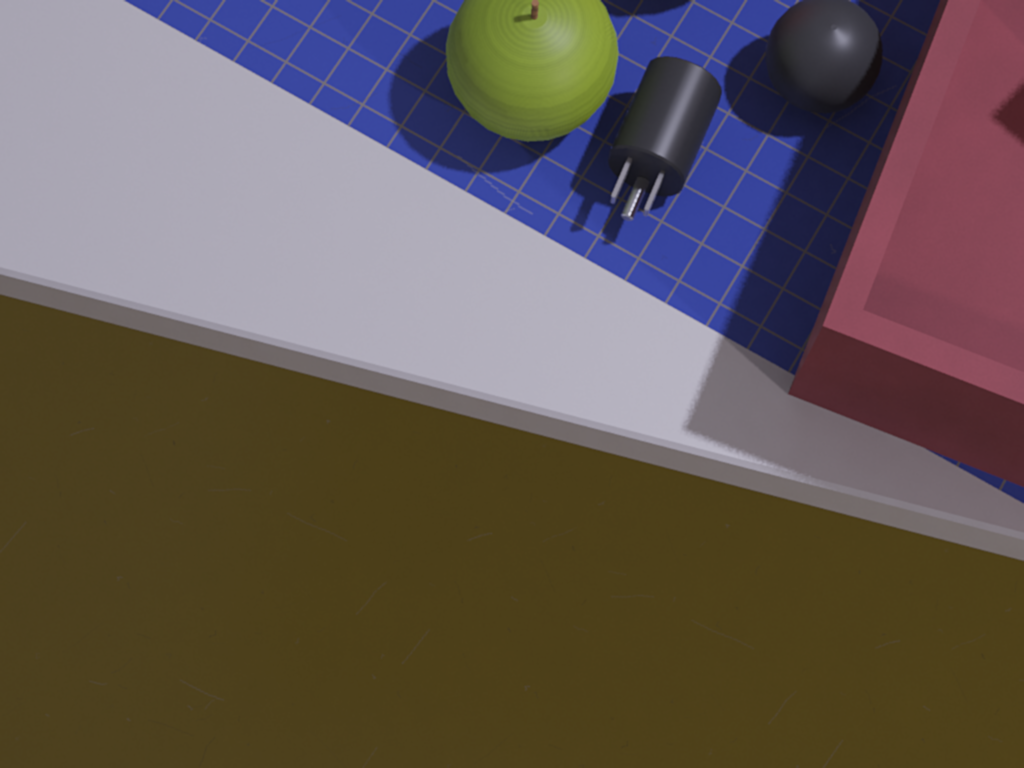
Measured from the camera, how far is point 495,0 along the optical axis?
700 mm

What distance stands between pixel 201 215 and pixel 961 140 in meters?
0.284

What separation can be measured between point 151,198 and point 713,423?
0.222 m

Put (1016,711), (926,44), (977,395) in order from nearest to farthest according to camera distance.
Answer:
(977,395)
(926,44)
(1016,711)

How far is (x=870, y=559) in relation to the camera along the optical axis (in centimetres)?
134.9

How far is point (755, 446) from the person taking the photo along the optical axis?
0.710 metres

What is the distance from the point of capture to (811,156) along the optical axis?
74.4 cm

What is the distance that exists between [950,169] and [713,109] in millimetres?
94

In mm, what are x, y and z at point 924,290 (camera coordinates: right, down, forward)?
(150, -34, 726)

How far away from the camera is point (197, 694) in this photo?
1.313m

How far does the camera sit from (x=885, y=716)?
4.323 ft

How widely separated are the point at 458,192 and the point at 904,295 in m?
0.168

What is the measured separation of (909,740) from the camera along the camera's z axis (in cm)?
131.3

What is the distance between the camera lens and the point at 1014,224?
73.4 centimetres

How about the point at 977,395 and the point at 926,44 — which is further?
the point at 926,44

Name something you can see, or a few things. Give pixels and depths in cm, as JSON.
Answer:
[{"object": "charger", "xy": [663, 130], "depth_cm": 70.8}]

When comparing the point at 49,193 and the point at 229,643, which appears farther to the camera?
the point at 229,643

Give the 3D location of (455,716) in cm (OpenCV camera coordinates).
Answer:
(-3.7, 21.9, 131.2)
